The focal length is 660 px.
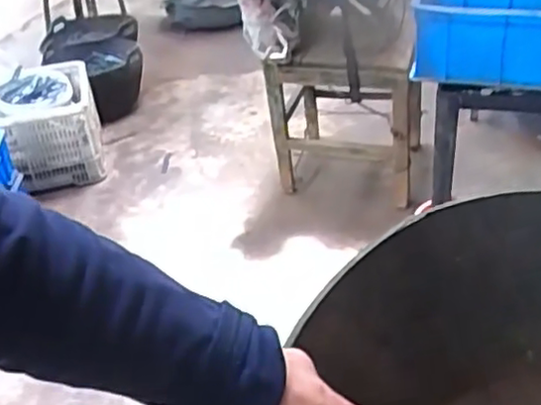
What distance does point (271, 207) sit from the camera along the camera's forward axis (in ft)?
6.790

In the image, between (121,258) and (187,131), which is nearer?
(121,258)

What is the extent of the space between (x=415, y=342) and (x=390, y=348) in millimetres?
23

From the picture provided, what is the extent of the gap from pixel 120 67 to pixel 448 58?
1.847 metres

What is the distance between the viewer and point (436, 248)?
1.708 ft

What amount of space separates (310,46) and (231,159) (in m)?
0.735

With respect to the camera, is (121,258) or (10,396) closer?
(121,258)

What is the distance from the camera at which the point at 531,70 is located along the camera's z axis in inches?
43.99

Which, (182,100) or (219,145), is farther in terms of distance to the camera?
(182,100)

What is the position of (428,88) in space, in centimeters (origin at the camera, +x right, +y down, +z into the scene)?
(53.4, -38.5, 218.1)

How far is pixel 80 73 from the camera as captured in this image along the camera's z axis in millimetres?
2551

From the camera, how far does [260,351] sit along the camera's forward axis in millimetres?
389

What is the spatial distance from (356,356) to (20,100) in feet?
6.660

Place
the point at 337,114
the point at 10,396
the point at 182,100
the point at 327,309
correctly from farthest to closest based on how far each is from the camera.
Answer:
1. the point at 182,100
2. the point at 337,114
3. the point at 10,396
4. the point at 327,309

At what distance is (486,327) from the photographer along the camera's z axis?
0.581 metres

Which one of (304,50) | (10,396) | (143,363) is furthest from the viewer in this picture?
(304,50)

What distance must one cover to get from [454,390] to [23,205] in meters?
0.435

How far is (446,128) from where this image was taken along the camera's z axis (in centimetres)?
120.3

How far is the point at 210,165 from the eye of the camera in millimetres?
2456

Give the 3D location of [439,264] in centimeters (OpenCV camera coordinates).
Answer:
(13.7, 5.0, 52.9)

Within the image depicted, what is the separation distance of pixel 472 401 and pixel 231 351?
0.336 m

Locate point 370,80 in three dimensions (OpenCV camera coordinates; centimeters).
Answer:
(27.9, -34.0, 181.6)

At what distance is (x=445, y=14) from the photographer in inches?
42.77
